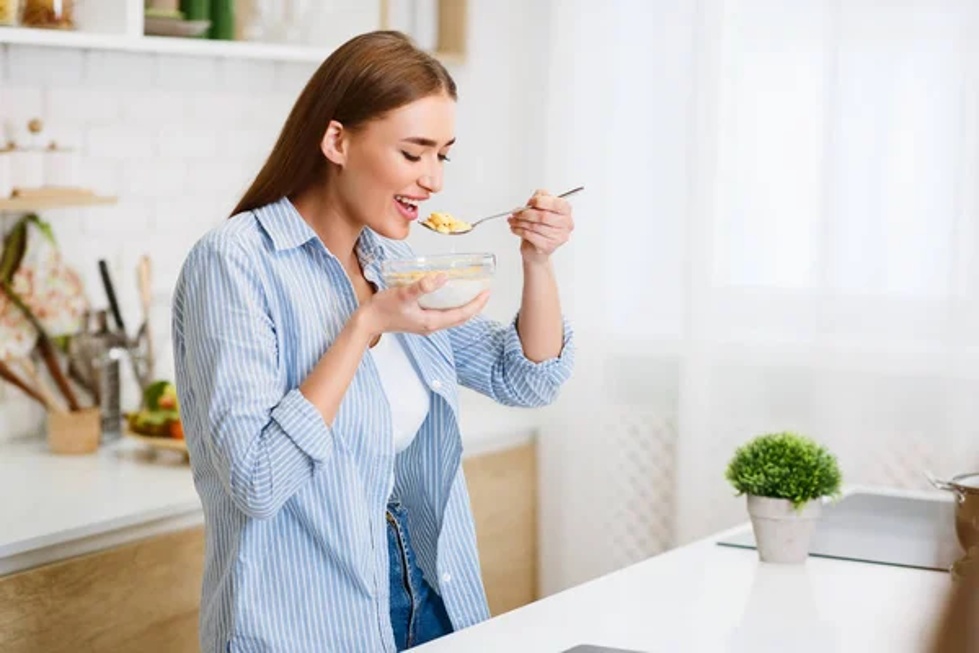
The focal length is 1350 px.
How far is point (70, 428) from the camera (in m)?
2.96
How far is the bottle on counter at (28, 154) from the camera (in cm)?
290.6
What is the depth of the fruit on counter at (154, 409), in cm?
299.4
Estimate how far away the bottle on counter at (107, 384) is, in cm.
313.5
